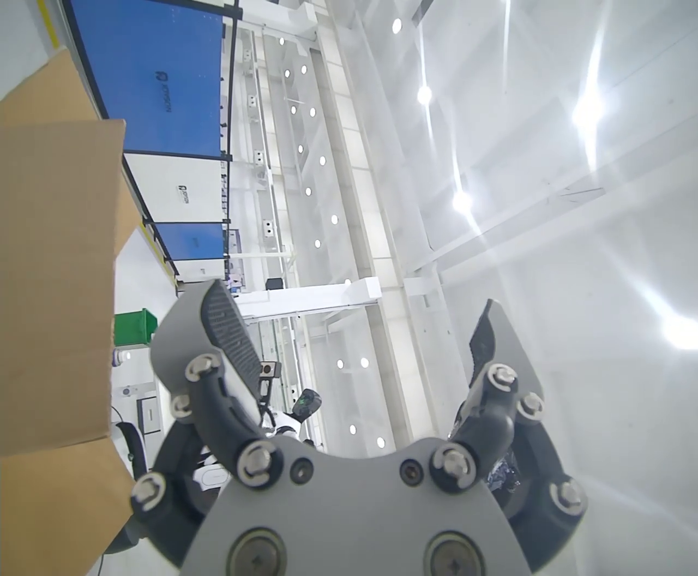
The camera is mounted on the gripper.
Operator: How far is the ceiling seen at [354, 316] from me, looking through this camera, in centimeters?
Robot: 667.6 cm
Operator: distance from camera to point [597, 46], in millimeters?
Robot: 2562 mm
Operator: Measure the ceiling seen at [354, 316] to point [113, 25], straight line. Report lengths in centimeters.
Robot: 595.3 cm
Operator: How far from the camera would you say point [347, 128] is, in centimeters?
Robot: 616.0 cm
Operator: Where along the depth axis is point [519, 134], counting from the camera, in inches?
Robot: 140.5 in
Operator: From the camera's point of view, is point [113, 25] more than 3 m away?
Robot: No
